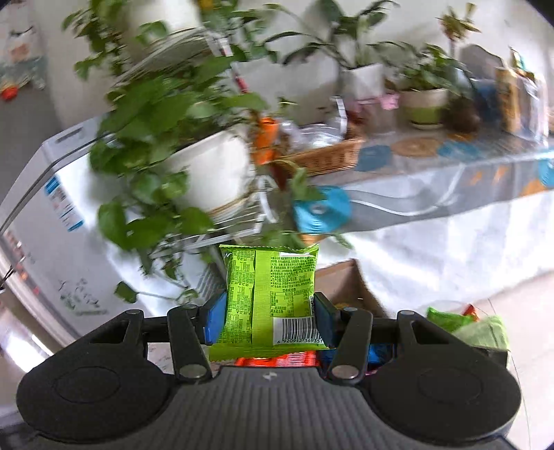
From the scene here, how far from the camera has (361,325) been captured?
81 mm

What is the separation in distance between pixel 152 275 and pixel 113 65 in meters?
0.553

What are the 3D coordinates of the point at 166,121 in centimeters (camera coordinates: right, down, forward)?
(-14.1, -15.7, 30.7)

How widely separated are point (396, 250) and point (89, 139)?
681mm

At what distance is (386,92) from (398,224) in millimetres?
358

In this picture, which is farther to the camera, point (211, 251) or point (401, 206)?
point (211, 251)

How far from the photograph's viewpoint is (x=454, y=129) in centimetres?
48.2

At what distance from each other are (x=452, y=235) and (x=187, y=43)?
65.7cm

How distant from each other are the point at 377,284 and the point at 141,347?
56.0 cm

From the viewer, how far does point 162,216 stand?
382 mm

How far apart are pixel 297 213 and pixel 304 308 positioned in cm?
34.9

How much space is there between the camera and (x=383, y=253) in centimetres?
49.9

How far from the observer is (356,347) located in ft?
0.221

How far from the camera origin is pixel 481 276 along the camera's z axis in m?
0.483

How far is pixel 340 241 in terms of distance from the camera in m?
0.482

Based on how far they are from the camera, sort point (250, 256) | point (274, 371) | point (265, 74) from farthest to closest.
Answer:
point (265, 74) → point (250, 256) → point (274, 371)

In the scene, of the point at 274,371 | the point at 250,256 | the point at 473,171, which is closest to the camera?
the point at 274,371

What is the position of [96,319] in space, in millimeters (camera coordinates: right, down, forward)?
(-493, 238, 588)

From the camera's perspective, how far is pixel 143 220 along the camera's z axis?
36.3 cm

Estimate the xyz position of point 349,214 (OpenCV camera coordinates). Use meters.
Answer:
(0.148, -0.040, 0.459)

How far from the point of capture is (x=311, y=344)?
4.74 inches

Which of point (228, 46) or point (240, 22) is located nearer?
point (228, 46)

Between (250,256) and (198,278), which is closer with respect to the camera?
(250,256)
